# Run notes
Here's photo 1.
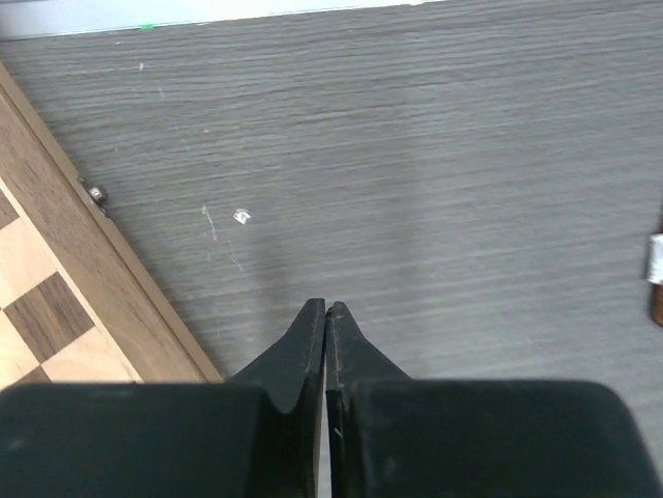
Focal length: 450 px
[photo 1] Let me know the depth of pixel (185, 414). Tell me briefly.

3.2 cm.

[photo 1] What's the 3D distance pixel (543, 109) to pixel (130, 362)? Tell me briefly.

About 24.5 cm, straight-line.

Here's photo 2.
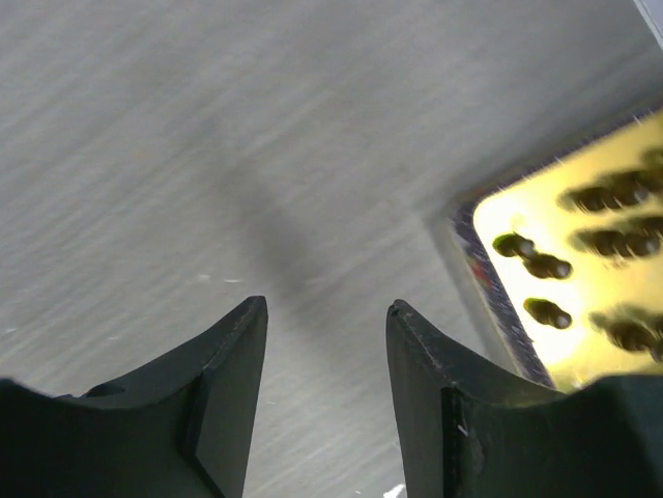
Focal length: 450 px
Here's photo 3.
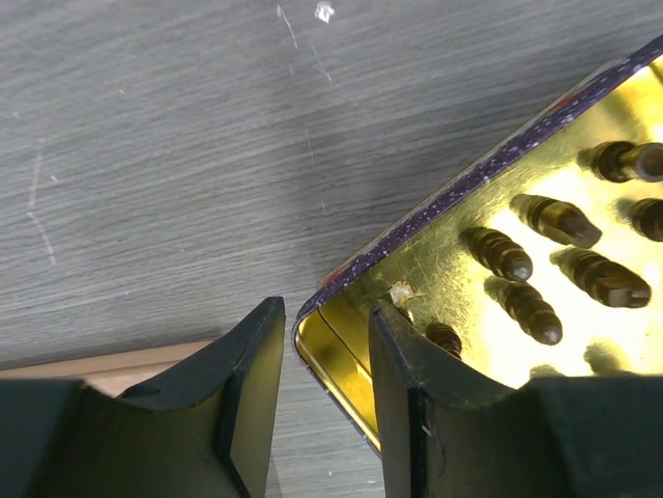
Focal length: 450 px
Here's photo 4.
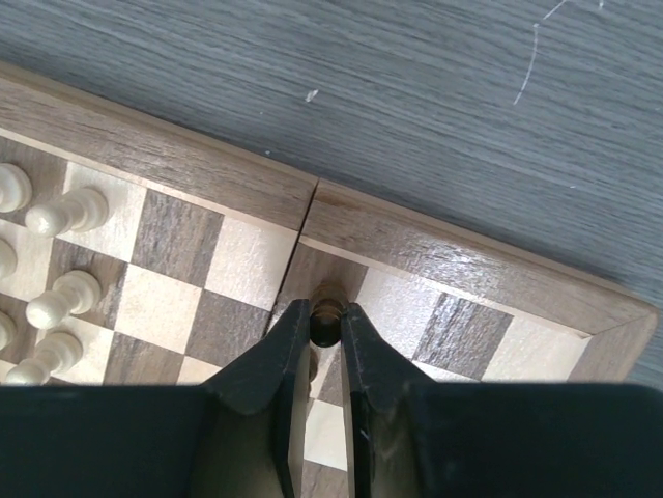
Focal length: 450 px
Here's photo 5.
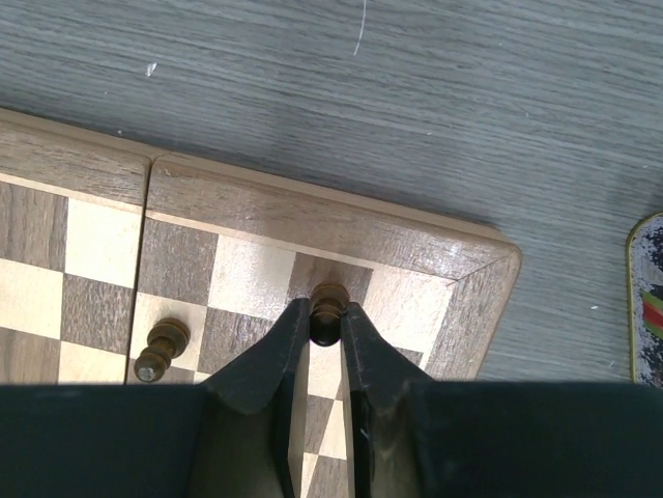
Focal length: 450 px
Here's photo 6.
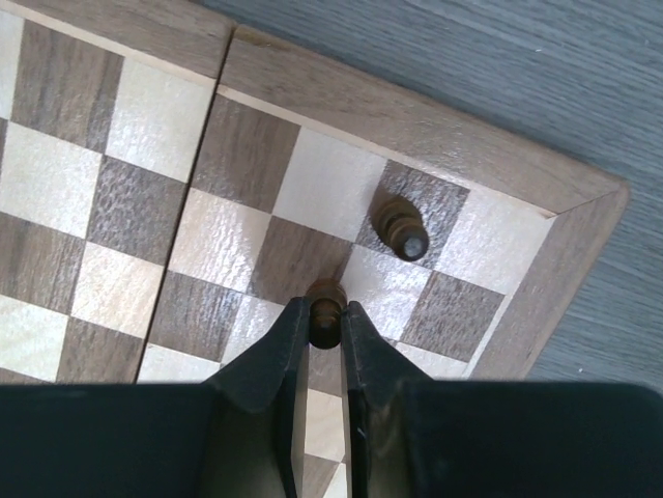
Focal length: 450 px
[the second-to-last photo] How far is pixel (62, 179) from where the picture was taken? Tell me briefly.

Roughly 16.2 cm.

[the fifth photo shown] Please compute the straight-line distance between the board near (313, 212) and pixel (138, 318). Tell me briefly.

Estimated: 8.3 cm.

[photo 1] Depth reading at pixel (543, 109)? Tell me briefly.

Maybe 24.2 cm.

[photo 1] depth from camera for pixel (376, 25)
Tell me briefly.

I'd estimate 24.2 cm.

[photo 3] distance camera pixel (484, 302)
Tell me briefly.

I'd say 20.1 cm.

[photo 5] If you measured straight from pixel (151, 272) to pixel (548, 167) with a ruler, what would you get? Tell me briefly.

That's roughly 16.5 cm.

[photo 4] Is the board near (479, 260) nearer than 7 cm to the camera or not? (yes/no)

no

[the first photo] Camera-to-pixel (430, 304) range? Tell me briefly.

Approximately 23.2 cm.

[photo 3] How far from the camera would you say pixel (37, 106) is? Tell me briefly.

Estimated at 21.7 cm.

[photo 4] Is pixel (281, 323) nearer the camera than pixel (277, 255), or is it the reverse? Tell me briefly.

That would be pixel (281, 323).

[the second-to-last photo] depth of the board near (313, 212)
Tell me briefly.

Around 16.6 cm.

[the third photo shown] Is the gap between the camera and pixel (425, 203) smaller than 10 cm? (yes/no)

no

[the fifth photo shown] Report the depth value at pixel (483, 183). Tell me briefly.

Estimated at 18.7 cm.

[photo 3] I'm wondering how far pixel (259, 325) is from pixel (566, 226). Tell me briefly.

That's roughly 11.3 cm.

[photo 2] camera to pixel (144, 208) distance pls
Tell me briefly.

The depth is 27.0 cm.

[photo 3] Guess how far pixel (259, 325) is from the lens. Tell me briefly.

11.4 cm from the camera.

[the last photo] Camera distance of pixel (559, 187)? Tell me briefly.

Approximately 15.1 cm.

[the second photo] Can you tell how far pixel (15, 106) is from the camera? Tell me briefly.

It's 26.8 cm away.

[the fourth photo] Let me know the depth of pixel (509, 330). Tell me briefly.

Roughly 17.4 cm from the viewpoint.

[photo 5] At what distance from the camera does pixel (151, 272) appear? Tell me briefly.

Estimated at 17.3 cm.

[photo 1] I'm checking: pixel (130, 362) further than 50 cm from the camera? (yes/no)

no

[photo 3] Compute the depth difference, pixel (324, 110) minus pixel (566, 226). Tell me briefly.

Pixel (324, 110) sits 4.1 cm further back.

